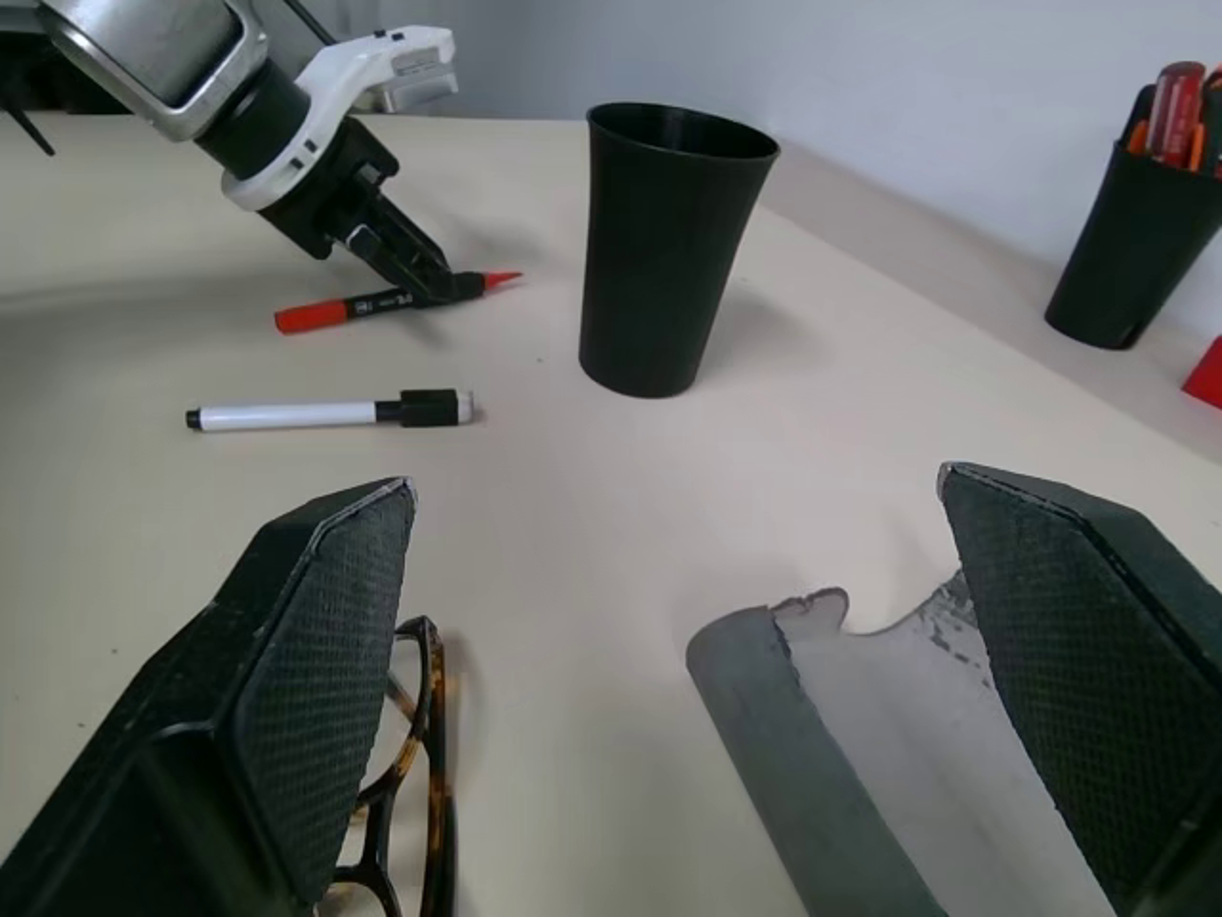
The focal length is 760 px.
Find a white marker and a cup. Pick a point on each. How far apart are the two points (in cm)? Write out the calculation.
White marker: at (325, 411), depth ≈ 30.0 cm
Cup: at (671, 249), depth ≈ 30.6 cm
Difference in the image plane ≈ 15.3 cm
Depth difference = 30.6 - 30.0 = 0.6 cm
Distance = sqrt(difference in the image plane^2 + depth difference^2) = sqrt(15.3^2 + 0.6^2) = 15.3 cm
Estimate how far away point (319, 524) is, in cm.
7.5
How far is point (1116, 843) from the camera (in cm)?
6.7
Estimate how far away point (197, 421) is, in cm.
28.4
